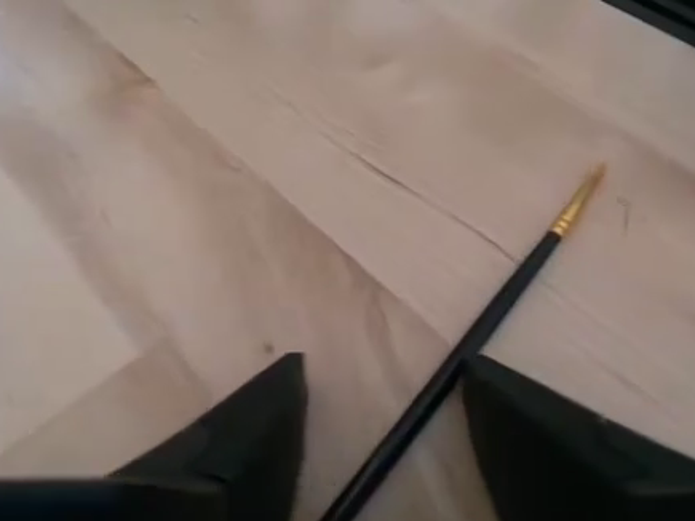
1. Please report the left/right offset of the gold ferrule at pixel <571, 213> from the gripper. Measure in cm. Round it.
4 cm right
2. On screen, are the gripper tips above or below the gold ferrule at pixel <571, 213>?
Below
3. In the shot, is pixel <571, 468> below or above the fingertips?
Below
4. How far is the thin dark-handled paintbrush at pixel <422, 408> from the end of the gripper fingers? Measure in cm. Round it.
2 cm
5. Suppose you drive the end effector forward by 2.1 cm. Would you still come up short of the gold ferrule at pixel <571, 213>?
No
